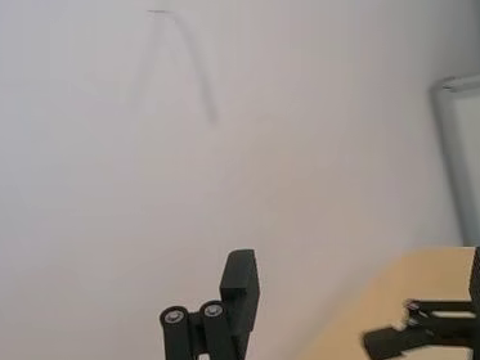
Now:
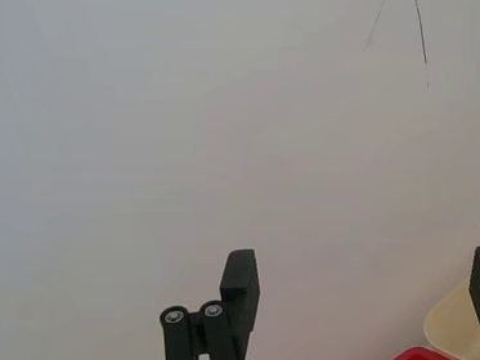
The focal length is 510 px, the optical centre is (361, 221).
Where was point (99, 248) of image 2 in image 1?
out of view
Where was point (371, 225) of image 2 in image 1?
[152, 330]
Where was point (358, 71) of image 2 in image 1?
[118, 139]
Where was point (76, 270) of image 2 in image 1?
out of view
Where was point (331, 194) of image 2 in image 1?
[88, 300]
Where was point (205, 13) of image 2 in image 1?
out of view
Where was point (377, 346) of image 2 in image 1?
out of view
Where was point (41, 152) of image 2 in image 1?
out of view
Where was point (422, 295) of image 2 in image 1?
out of view
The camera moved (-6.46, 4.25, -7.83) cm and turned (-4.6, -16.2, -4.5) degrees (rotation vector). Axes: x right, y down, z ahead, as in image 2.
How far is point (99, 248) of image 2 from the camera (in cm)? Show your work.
Match in image 1: out of view, so can't triangulate
Depth ≈ 39.0 cm
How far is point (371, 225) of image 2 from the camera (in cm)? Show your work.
Match in image 1: (152, 330)
Lens distortion: small
Corrected for the turn = (152, 330) rotated by (4.6, 16.2, 4.5) degrees = (303, 272)
Disparity in x = 303 − 371 = -68 px
Pixels from centre = 303 − 361 = -58 px
Depth = (focal length × move right − pixels from centre × move ahead) / disparity = (510 × (-6.46) − (-58) × (-7.83)) / (-68) = (-3294.6 − 454.14) / (-68) = -3748.74 / (-68) = 55.1 cm
